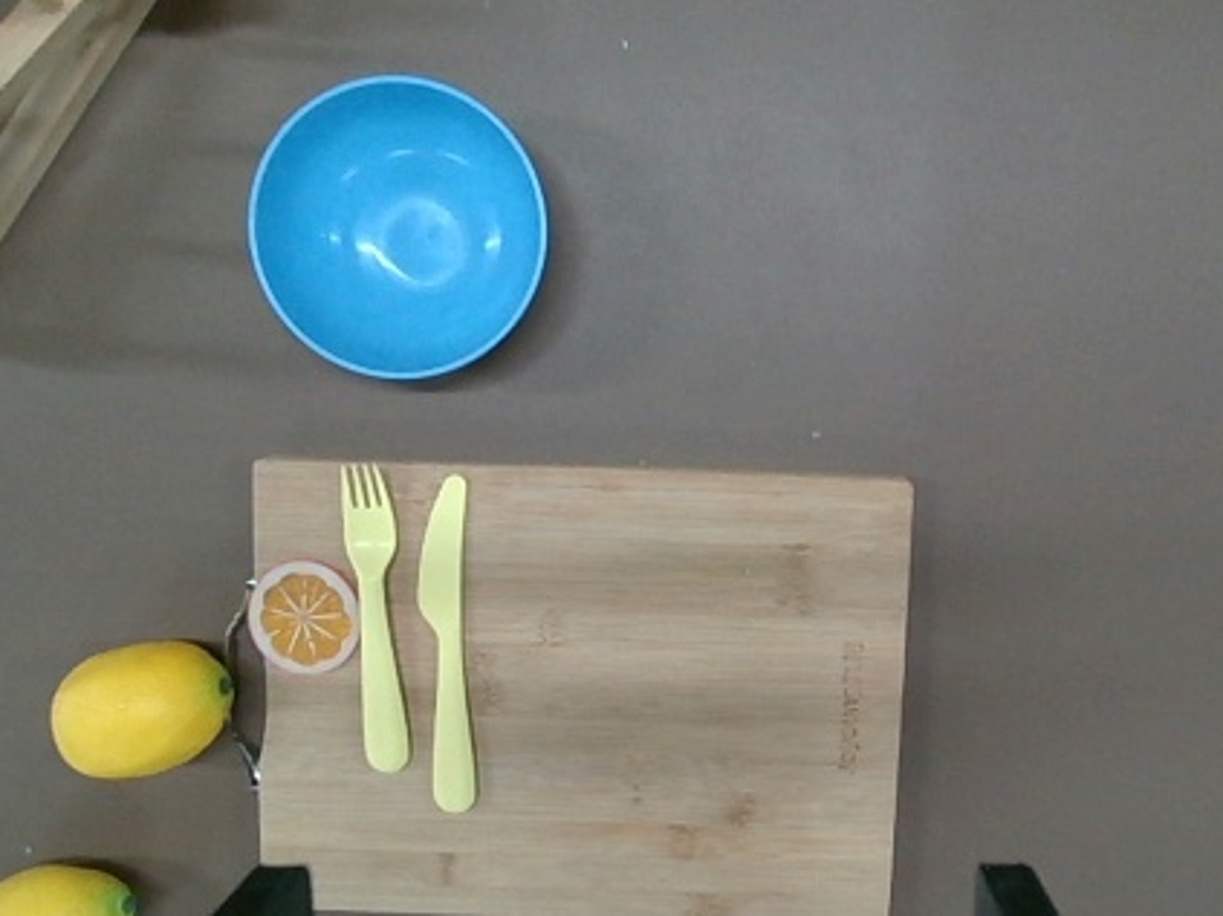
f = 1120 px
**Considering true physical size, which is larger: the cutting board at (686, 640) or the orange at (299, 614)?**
the cutting board

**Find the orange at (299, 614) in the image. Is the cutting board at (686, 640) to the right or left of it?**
right

